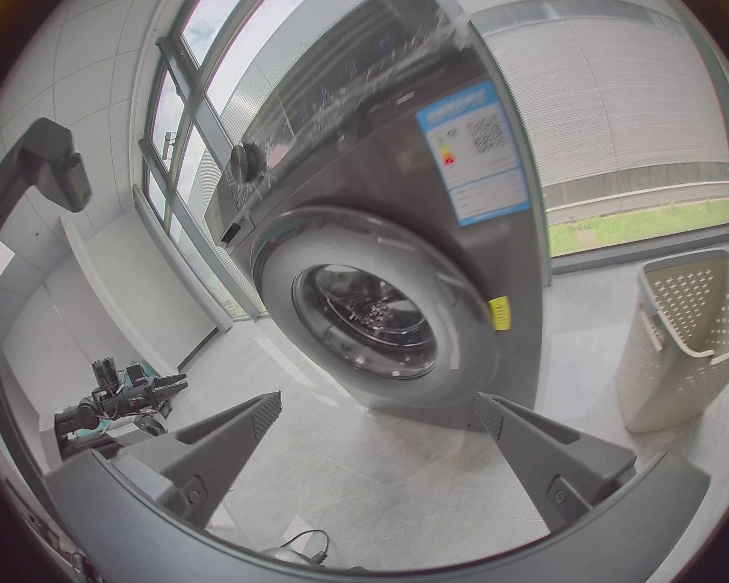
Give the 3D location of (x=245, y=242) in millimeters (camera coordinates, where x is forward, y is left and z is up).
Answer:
(383, 240, 98)

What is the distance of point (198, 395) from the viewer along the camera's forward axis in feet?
5.438

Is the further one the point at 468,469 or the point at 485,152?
the point at 468,469

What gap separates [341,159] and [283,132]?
0.263ft

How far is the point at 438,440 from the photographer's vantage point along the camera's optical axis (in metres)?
0.525

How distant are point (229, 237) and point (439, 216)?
0.425 metres

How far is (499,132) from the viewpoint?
0.382 ft

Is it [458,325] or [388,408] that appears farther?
[388,408]

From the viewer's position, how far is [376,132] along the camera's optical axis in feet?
0.521

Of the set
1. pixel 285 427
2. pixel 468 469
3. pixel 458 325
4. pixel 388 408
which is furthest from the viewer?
pixel 285 427

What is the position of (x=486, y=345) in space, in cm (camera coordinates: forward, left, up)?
(26.6, -17.3, -7.8)

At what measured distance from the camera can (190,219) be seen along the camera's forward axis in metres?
1.898

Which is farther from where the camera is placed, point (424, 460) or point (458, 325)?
point (424, 460)

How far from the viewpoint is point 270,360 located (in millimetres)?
1513

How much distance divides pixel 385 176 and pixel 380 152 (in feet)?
0.077

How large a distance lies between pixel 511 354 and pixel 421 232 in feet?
0.709

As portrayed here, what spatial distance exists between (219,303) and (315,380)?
286.3 centimetres

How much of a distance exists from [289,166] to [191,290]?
387.5 centimetres

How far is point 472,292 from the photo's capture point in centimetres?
22.6

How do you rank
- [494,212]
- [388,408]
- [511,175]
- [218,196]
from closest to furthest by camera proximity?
[511,175] < [494,212] < [218,196] < [388,408]

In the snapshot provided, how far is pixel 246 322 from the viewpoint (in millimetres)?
2852

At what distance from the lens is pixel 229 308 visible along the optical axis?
296.9 cm

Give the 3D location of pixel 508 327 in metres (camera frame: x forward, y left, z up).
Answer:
(0.226, -0.180, -0.045)
